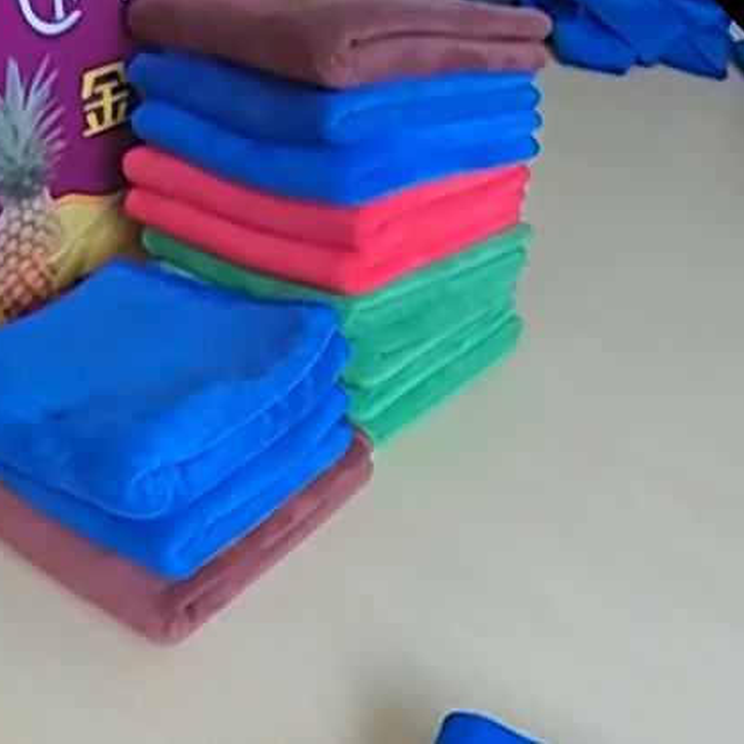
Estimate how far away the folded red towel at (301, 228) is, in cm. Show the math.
Endpoints: (124, 200), (517, 223)
Actual size ≈ 23.1 cm
Apparent size = √((517 − 124)² + (223 − 200)²) = 394 px
Focal length ≈ 1100 px
Distance from the camera = focal length × actual size ÷ apparent size = 1100 × 23.1 ÷ 394 = 64.5 cm
